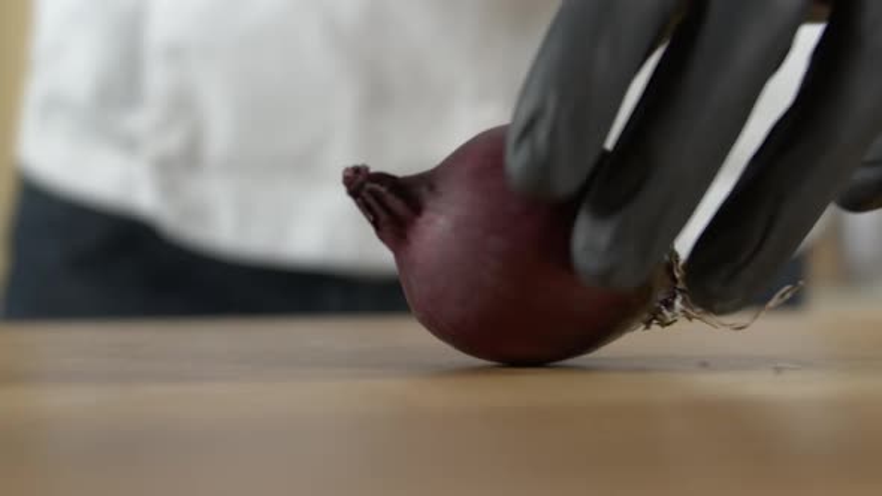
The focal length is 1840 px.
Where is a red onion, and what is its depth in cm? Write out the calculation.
Pixel: (497, 260)
Edges: (344, 171), (667, 323)
Apparent size = √((667 - 344)² + (323 - 171)²) = 357 px
Real size ≈ 9.2 cm
Depth = focal length × real size / apparent size = 1840 × 9.2 / 357 = 47.4 cm
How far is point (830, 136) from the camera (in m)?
0.457
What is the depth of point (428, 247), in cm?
47.5
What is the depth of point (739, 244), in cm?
46.3
